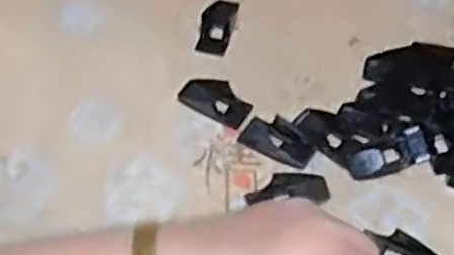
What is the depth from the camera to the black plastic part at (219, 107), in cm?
38.6
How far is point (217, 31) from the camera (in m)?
0.412
